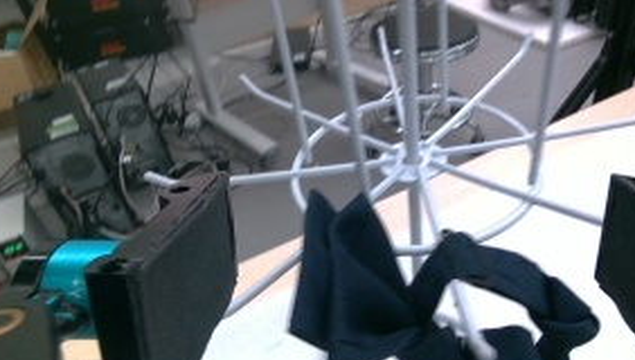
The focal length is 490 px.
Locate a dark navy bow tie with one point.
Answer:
(365, 291)

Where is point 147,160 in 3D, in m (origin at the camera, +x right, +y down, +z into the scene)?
(-0.533, -0.061, 1.616)

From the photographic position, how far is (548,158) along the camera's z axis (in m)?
0.502

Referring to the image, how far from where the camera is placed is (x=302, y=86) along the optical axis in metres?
2.103

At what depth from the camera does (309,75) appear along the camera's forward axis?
216.7 centimetres

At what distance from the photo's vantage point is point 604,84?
1.428m

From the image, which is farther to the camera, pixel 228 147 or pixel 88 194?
pixel 228 147

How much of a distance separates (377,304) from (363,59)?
6.840 feet

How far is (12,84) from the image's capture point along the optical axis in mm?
2057

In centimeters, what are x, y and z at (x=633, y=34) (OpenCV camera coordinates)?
(91.2, -42.0, 131.1)

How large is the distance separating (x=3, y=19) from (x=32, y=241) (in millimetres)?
1533

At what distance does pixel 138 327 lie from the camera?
6.7cm

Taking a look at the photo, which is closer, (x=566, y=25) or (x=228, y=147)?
(x=228, y=147)

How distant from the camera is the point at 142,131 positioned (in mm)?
1579

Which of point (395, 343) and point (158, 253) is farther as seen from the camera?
point (395, 343)

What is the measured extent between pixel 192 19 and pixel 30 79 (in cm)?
87.0

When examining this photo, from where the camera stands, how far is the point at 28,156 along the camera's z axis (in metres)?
1.269

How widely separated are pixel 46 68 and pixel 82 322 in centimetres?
250.0

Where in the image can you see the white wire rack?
(404, 160)
